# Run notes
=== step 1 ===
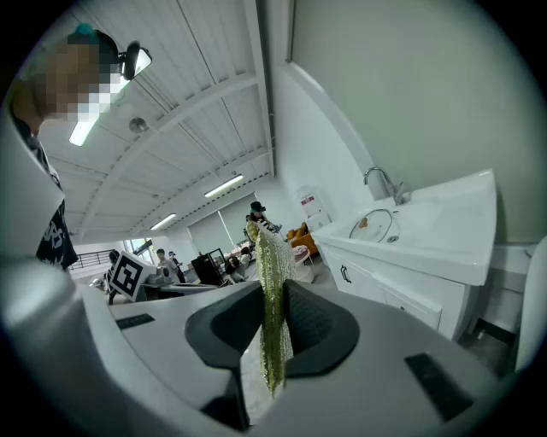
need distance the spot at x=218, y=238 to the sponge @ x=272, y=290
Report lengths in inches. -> Estimated: 175.2 inches.
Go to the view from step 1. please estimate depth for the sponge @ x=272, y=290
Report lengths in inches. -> 3.8 inches.
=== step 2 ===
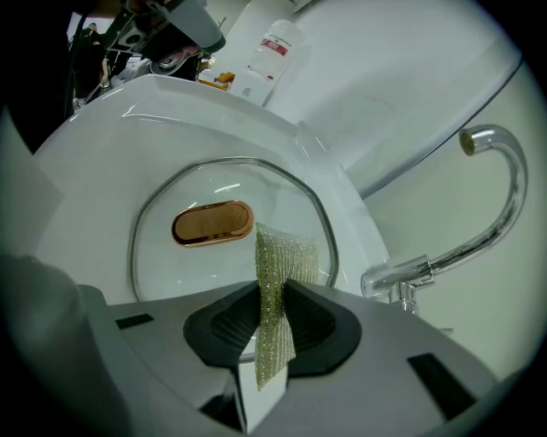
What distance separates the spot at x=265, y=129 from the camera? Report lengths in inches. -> The camera is 11.9 inches from the spot at x=265, y=129.
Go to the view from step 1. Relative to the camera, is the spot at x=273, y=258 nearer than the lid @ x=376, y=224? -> Yes.
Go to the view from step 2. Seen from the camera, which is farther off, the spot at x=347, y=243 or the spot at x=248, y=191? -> My answer is the spot at x=248, y=191.
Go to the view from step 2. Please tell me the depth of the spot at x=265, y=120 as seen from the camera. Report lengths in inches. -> Looks like 13.0 inches.
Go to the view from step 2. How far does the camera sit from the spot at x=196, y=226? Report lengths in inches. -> Its depth is about 4.0 inches.
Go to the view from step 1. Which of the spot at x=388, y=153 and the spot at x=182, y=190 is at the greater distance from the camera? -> The spot at x=182, y=190 is the more distant one.
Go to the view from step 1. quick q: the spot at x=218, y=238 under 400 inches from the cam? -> Yes.
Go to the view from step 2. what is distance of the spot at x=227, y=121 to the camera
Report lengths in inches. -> About 8.7 inches from the camera.
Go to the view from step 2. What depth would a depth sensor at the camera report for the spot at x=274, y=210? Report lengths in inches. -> 10.6 inches, roughly.
